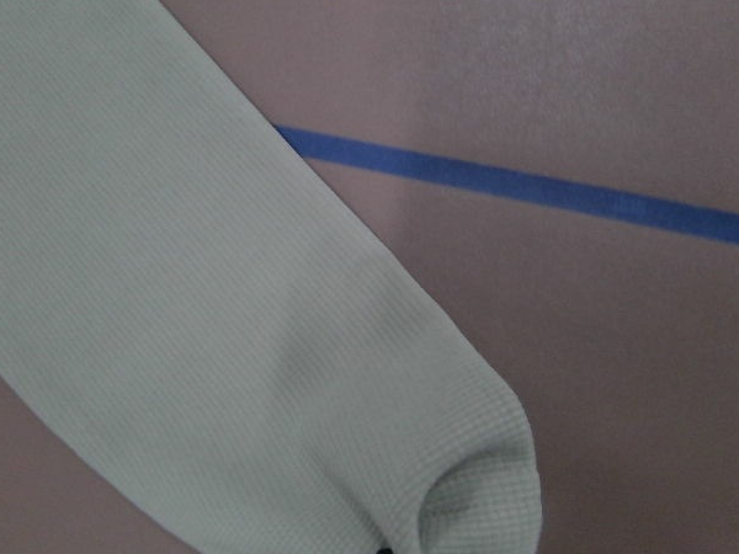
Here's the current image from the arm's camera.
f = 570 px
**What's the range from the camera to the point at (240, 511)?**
19.6cm.

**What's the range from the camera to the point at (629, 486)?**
18.4cm.

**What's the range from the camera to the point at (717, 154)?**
19.1cm.

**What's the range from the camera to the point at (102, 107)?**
22.3cm.

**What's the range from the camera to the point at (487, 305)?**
19.6cm.

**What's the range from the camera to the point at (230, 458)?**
19.9cm.

